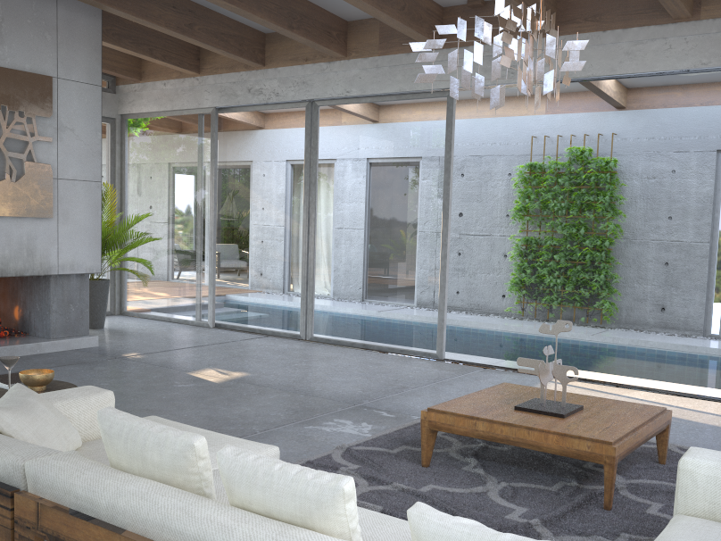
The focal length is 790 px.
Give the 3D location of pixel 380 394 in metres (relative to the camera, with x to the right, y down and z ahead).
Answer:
(0.16, 1.01, 6.40)

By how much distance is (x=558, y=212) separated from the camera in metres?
11.6

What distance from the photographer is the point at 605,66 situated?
6.94 m

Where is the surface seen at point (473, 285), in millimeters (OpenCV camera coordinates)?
(1793, 235, 12534)

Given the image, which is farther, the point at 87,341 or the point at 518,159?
the point at 518,159

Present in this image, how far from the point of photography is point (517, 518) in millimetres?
3702

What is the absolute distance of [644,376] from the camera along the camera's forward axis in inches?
312

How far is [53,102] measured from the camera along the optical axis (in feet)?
25.5

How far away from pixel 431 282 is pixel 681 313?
4.43 m

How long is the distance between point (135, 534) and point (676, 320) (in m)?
9.74

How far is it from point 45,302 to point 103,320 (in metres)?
1.61

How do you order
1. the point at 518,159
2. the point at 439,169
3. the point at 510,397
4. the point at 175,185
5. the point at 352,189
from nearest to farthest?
1. the point at 510,397
2. the point at 439,169
3. the point at 352,189
4. the point at 175,185
5. the point at 518,159

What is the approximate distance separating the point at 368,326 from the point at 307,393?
7.92 ft

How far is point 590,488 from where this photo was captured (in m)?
4.17

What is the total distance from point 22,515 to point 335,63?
6.76 m

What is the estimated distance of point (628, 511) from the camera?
3.85 metres

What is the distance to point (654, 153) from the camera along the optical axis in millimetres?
10854

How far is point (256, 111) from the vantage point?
9.55m

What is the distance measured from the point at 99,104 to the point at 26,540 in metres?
6.28

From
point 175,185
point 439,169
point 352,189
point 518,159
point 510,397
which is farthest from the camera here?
point 518,159

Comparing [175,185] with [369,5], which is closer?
[369,5]

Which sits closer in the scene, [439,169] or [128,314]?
[439,169]

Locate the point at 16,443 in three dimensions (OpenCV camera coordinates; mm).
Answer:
(-1276, 641, 2933)
